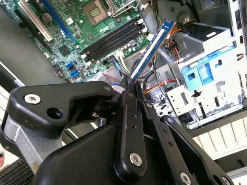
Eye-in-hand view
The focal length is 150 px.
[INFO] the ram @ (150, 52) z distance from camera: 14.4 cm
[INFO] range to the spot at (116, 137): 8.0 cm
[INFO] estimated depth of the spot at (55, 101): 7.5 cm
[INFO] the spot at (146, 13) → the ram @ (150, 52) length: 23.7 cm
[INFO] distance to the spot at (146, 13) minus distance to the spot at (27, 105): 27.1 cm
